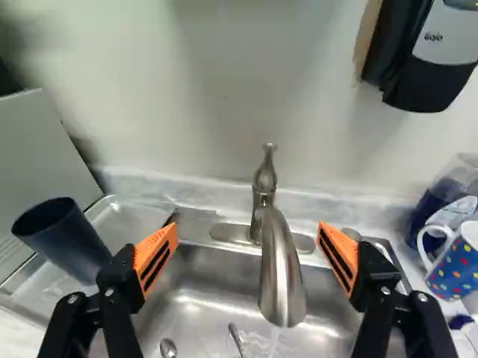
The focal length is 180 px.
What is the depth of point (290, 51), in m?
0.305
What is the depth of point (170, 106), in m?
0.406
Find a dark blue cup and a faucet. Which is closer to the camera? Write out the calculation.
Dark blue cup: at (63, 235), depth ≈ 27.6 cm
Faucet: at (280, 256), depth ≈ 19.1 cm
Comparison: 19.1 < 27.6
Closer: faucet
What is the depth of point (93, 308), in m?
0.100
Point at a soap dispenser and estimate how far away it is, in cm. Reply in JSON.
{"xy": [429, 56], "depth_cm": 20.4}
